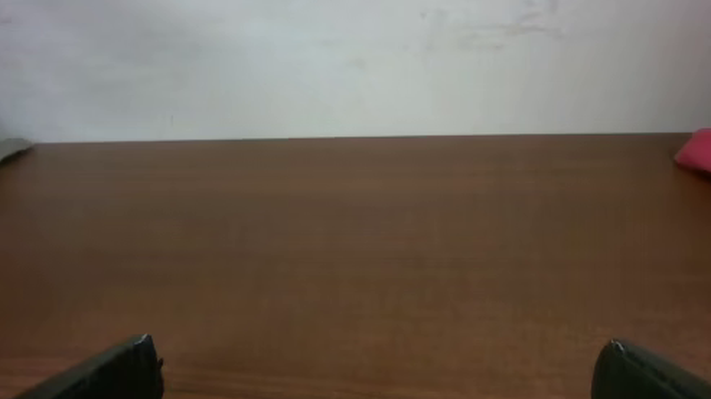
what depth is the surface at (577, 365) at
Report lengths in m.

around 0.291 meters

From where this photo was taken, how far away is the surface at (449, 291)? Report lengths in m.

around 0.360 meters

Determine whether the surface at (227, 332) is located at a distance greater than 0.8 meters from the camera. Write 1 for yes and 0 for no.

0

Tell me the distance between the camera and the surface at (58, 392). Report lengths in m.

around 0.069 meters

What's the depth of the surface at (204, 146) in this frame? Report lengths in m.

around 0.648 meters

Estimate the distance between the camera and the surface at (374, 359). Report lengths in m.

around 0.310 meters

